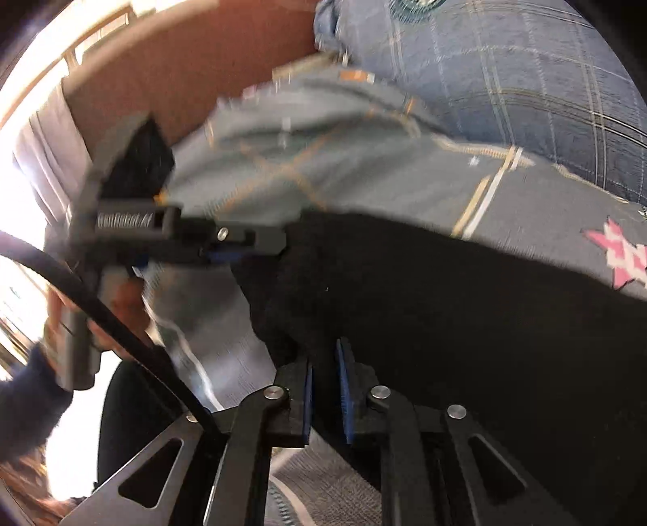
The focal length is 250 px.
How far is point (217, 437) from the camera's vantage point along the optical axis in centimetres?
6.1

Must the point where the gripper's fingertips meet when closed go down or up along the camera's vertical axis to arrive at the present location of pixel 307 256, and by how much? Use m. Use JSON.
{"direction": "up", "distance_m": 0.049}

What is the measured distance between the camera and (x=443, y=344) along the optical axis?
11.8 centimetres

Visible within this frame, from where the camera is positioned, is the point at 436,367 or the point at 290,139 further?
the point at 290,139

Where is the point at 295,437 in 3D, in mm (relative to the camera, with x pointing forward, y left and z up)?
(63, 7, -48)

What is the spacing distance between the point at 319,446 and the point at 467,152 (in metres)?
0.356

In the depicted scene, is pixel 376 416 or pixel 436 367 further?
pixel 436 367

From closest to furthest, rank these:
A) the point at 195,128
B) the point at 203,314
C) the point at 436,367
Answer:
the point at 436,367 → the point at 203,314 → the point at 195,128

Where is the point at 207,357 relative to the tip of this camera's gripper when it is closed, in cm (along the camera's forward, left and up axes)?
(6.4, 9.9, -3.4)

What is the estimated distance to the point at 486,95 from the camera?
0.699 ft

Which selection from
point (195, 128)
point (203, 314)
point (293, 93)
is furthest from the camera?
point (195, 128)

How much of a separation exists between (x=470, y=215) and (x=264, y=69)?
500mm

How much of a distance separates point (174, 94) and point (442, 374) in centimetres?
57.1

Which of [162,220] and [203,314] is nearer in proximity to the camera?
[162,220]

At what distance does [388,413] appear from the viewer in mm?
66

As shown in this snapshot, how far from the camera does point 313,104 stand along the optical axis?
26.8 centimetres

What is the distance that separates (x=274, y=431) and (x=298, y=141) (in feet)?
0.914

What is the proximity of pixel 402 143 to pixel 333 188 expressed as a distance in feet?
0.412

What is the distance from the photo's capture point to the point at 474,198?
19.0 centimetres

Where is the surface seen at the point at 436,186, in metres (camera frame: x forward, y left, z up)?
(0.226, -0.121, 0.095)

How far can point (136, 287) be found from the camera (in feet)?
0.489

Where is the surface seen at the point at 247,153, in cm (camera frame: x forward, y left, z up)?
(23.9, 7.9, 13.5)

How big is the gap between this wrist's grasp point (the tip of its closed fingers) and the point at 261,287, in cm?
5.0

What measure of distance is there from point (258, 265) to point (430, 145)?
28.6cm

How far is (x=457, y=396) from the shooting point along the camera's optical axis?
0.101 metres

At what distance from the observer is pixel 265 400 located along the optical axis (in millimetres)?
73

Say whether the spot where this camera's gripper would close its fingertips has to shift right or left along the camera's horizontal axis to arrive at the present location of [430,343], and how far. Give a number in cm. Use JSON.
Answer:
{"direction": "right", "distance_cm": 5.8}
